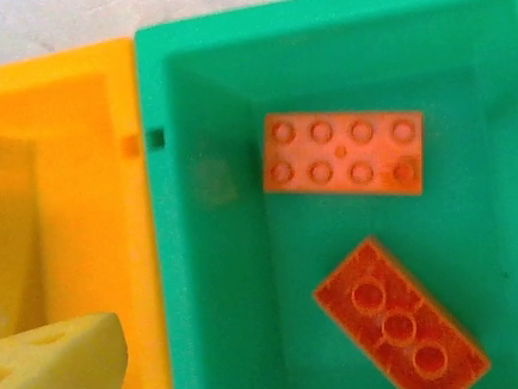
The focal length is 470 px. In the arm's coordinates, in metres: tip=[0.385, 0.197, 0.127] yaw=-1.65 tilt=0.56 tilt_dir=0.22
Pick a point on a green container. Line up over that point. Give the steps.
Green container: at (462, 44)
Spot straight below the gripper: (369, 266)
Error right in the picture: about 0.036 m
Error up in the picture: about 0.079 m
Picture right, in the arm's axes = (cos(yaw), sin(yaw)) = (cos(-1.65), sin(-1.65)) = (-0.079, -0.997)
Picture up, in the arm's axes = (-sin(yaw), cos(yaw)) = (0.997, -0.079)
Move = error right * picture right + error up * picture up = 0.036 * (-0.079, -0.997) + 0.079 * (0.997, -0.079) = (0.076, -0.042) m
Target = tip + move = (0.385, 0.197) + (0.076, -0.042) = (0.461, 0.155) m
Length of the move = sqrt(0.076^2 + (-0.042)^2) = 0.087 m
Lined up already (within 0.02 m)? 0.087 >= 0.02, so no
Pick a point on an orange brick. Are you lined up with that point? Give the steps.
Orange brick: at (406, 333)
Spot straight below the gripper: (369, 266)
Error right in the picture: about 0.013 m
Error up in the picture: about -0.025 m
Picture right, in the arm's axes = (cos(yaw), sin(yaw)) = (cos(-1.65), sin(-1.65)) = (-0.079, -0.997)
Picture up, in the arm's axes = (-sin(yaw), cos(yaw)) = (0.997, -0.079)
Move = error right * picture right + error up * picture up = 0.013 * (-0.079, -0.997) + (-0.025) * (0.997, -0.079) = (-0.026, -0.011) m
Target = tip + move = (0.385, 0.197) + (-0.026, -0.011) = (0.359, 0.186) m
Length of the move = sqrt((-0.026)^2 + (-0.011)^2) = 0.028 m
Lined up (within 0.02 m)? 0.028 >= 0.02, so no
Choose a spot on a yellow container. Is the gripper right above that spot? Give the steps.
Yellow container: at (48, 229)
Spot straight below the gripper: (369, 266)
Error right in the picture: about -0.162 m
Error up in the picture: about 0.011 m
Picture right, in the arm's axes = (cos(yaw), sin(yaw)) = (cos(-1.65), sin(-1.65)) = (-0.079, -0.997)
Picture up, in the arm's axes = (-sin(yaw), cos(yaw)) = (0.997, -0.079)
Move = error right * picture right + error up * picture up = -0.162 * (-0.079, -0.997) + 0.011 * (0.997, -0.079) = (0.024, 0.161) m
Target = tip + move = (0.385, 0.197) + (0.024, 0.161) = (0.409, 0.358) m
Length of the move = sqrt(0.024^2 + 0.161^2) = 0.163 m
Lined up (within 0.02 m)? 0.163 >= 0.02, so no
